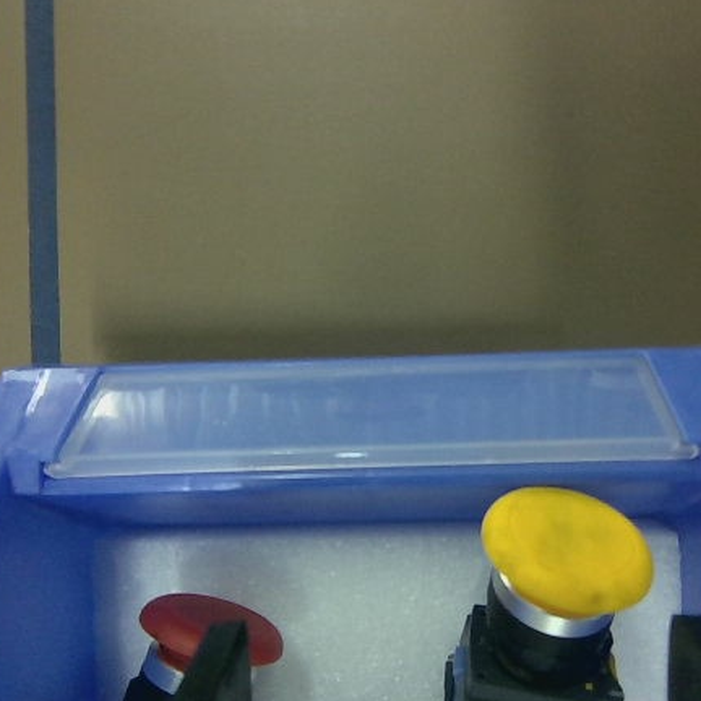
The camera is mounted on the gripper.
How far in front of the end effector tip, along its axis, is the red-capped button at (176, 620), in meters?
0.030 m
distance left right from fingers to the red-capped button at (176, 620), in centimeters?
left: 6.8 cm
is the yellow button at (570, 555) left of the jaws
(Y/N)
N
